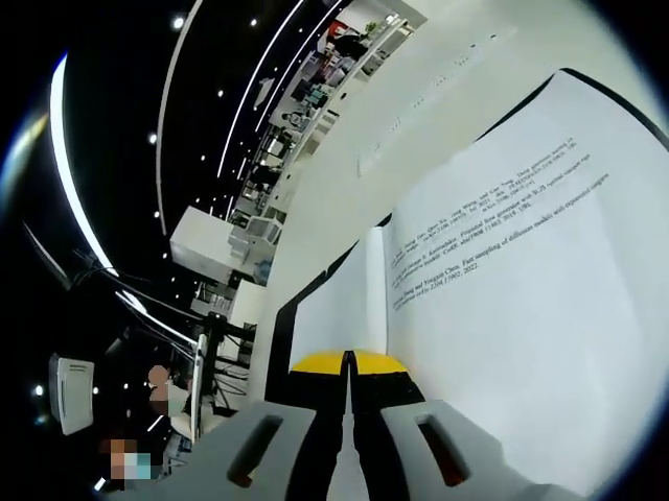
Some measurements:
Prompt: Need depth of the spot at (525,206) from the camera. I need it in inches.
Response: 2.7

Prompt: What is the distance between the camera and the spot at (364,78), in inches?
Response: 68.9

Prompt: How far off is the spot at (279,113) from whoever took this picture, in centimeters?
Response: 471.9

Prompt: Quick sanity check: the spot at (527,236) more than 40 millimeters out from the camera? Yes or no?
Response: Yes.

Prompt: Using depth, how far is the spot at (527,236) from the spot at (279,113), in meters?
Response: 6.195

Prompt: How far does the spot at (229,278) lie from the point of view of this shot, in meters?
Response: 4.120

